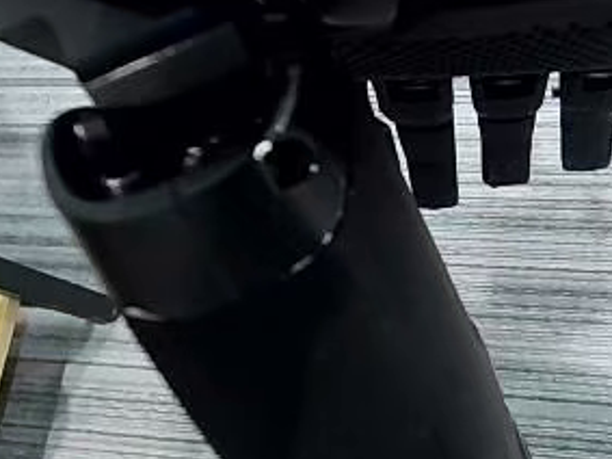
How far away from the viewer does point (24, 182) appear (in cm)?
79.9

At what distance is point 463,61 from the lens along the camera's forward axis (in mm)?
67

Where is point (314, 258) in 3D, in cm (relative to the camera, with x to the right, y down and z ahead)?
(0.1, 0.3, 6.7)

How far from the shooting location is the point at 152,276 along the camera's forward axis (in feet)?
0.216

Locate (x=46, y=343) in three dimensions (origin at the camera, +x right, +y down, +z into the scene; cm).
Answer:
(-25.1, 11.3, 70.8)

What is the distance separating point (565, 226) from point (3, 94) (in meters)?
0.669

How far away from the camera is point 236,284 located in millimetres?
66

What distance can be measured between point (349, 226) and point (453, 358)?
0.028 meters

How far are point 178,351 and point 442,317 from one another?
0.108ft

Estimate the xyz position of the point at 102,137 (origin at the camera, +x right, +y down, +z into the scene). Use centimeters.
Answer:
(-1.8, -0.9, 6.6)

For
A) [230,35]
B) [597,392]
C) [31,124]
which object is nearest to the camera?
[230,35]

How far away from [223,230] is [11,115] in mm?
852

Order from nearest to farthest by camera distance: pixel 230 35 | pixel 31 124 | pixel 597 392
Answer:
pixel 230 35 < pixel 597 392 < pixel 31 124

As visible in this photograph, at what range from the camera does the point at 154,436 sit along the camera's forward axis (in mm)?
631

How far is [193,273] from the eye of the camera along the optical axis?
6.5cm

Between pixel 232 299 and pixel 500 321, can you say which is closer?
pixel 232 299

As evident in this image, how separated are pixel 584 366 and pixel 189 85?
532 millimetres

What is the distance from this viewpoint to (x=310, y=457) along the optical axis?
3.05 inches

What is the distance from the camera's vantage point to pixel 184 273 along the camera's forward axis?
0.065 m

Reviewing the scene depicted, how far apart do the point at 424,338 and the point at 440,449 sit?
17 millimetres

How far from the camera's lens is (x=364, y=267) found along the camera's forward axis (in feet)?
0.235

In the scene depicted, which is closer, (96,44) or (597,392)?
(96,44)
